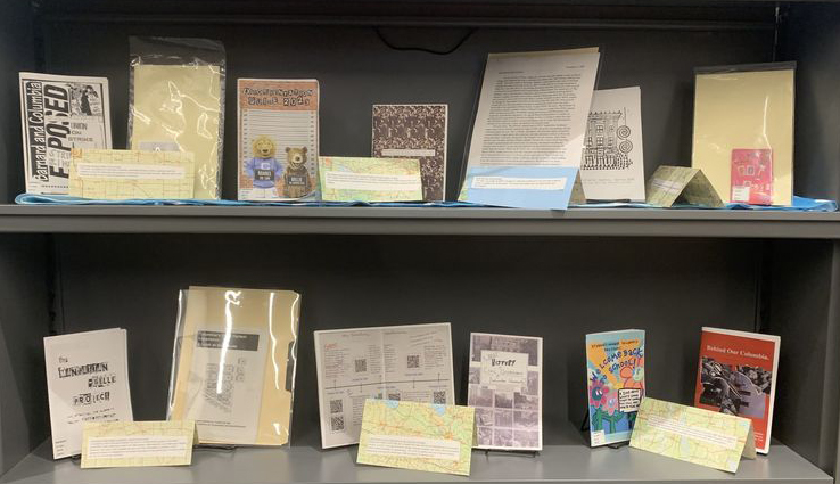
(1) distance the surface at <2, 5> and the red and white booklet @ <739, 377>
(Unit: feet) Just the number.
Solution: 4.7
(2) Let me know the depth of the cream colored folder @ <236, 364>. (Unit: feet) Just the number.
Solution: 4.8
(3) dist the clear plastic sleeve @ <180, 103> to the black and white zine cover @ <85, 384>? (Unit: feet) Just the number.
Solution: 1.7
(4) If you measured straight from the page with qr code @ <379, 372> to the surface at <545, 278> with a ruler, what would you get? (Unit: feet) Just the number.
Solution: 1.2
(5) Please estimate how far the surface at <418, 145> lies from the cream colored folder @ <236, 364>. (Unit: feet) Just the number.
Solution: 1.7
(6) Compute the depth of the page with qr code @ <379, 372> in camera coordinates. (Unit: feet) Just the number.
Solution: 4.8
(7) Given 6 feet, is the red and white booklet @ <739, 377> nearer the camera than that? Return a boolean.
Solution: true
(8) what is distance of the black and white zine cover @ <85, 384> to the camera
(Unit: feet) Just the number.
Solution: 4.6
